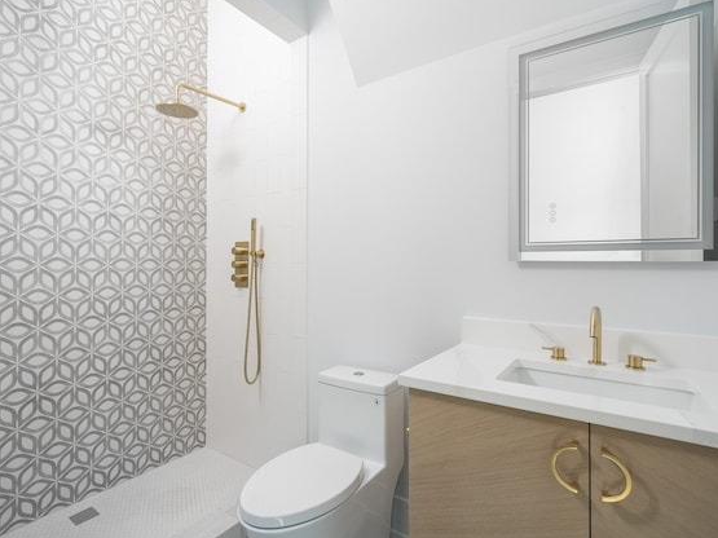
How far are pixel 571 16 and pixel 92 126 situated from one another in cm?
208

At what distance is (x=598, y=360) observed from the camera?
112cm

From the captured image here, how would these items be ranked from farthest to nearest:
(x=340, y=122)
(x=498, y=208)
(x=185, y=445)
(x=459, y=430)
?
(x=185, y=445)
(x=340, y=122)
(x=498, y=208)
(x=459, y=430)

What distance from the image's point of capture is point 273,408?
6.49 ft

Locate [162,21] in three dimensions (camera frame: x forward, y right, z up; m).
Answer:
(2.06, -1.11, 1.40)

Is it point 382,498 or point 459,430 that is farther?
point 382,498

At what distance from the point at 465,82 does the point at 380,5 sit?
0.48 m

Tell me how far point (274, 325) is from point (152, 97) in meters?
1.43

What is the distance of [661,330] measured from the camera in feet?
3.69

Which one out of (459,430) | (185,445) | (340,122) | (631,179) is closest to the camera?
(459,430)

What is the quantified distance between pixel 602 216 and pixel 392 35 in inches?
41.5

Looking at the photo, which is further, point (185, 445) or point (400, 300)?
point (185, 445)

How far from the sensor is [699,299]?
1.08 meters

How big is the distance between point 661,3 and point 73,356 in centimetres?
260

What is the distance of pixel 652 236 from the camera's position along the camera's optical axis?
1125 millimetres

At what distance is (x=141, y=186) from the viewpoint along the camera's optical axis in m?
1.98

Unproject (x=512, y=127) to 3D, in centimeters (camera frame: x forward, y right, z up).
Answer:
(132, 54, 50)

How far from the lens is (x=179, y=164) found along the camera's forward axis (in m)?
2.16

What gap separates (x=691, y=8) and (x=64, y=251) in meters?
2.48

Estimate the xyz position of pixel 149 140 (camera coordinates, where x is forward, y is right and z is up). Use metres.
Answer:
(2.01, -1.16, 0.71)

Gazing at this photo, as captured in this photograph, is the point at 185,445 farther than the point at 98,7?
Yes

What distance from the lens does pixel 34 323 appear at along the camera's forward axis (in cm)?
159

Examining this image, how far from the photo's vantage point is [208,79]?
229 centimetres
